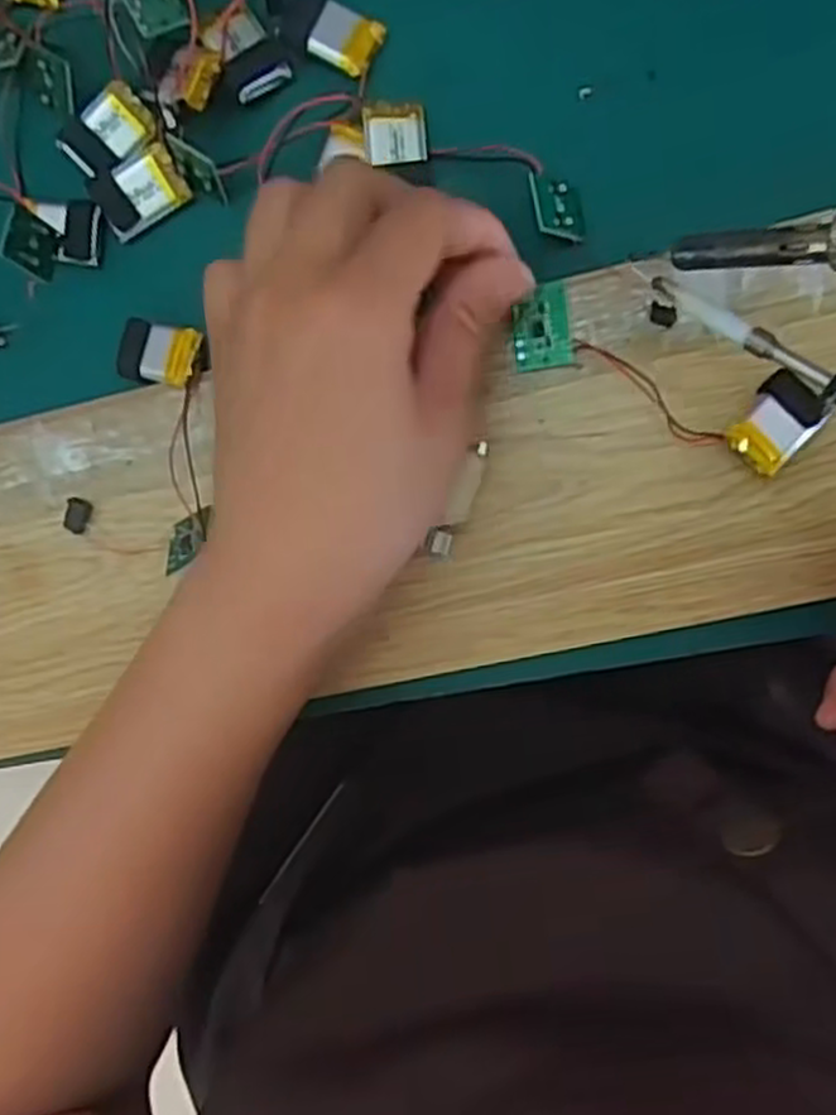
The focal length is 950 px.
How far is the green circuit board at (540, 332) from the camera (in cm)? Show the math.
Edges: (538, 285), (551, 369)
True size ≈ 2.7 cm
Size in pixels = √((551 − 538)² + (369 − 285)²) = 85 px
Depth = focal length × true size / size in pixels = 950 × 2.7 / 85 = 30.2 cm
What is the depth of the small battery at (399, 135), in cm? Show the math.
Edges: (362, 134), (427, 134)
True size ≈ 2.1 cm
Size in pixels = 427 − 362 = 65 px
Depth = focal length × true size / size in pixels = 950 × 2.1 / 65 = 30.7 cm
